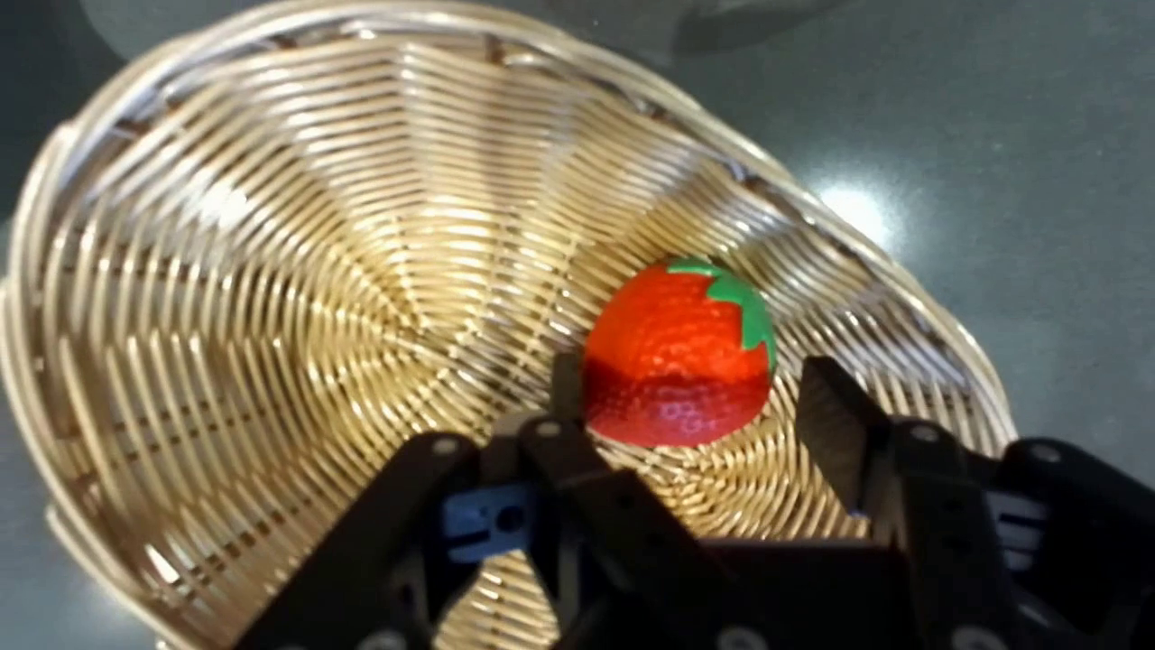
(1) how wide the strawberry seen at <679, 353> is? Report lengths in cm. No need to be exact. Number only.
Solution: 5
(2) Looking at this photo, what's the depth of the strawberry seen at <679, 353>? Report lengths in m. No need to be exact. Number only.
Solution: 0.15
